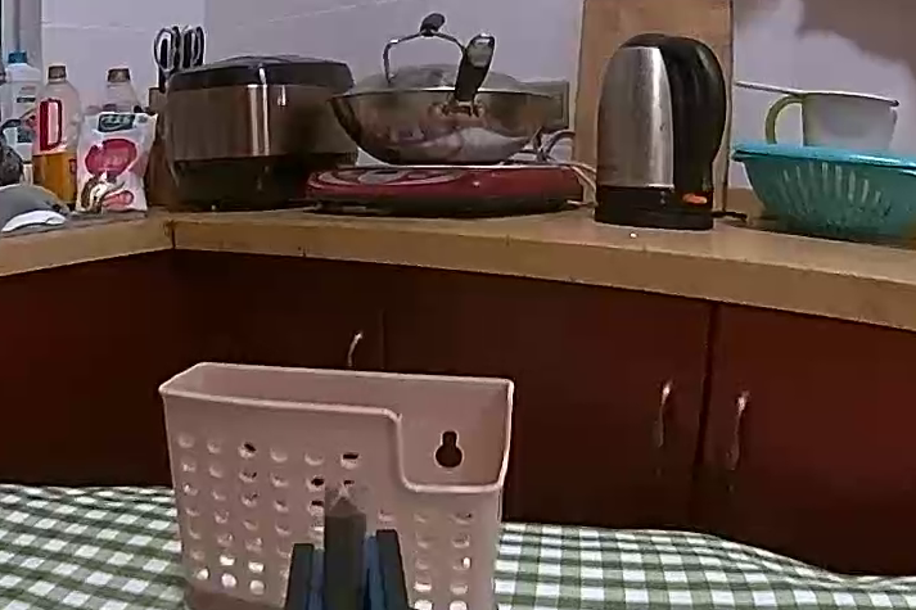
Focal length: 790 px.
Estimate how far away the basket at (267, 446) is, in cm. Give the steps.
Real size ≈ 18.0 cm
Edges: (174, 490), (500, 509)
Apparent size = √((500 − 174)² + (509 − 490)²) = 327 px
Depth = focal length × real size / apparent size = 790 × 18.0 / 327 = 43.5 cm
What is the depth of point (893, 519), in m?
0.563
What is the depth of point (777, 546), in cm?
63.8
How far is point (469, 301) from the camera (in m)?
0.800
